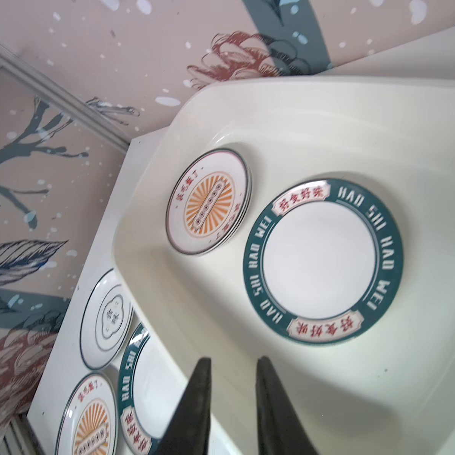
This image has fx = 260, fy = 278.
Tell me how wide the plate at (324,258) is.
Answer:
17.7 centimeters
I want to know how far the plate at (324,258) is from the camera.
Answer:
29.3 centimeters
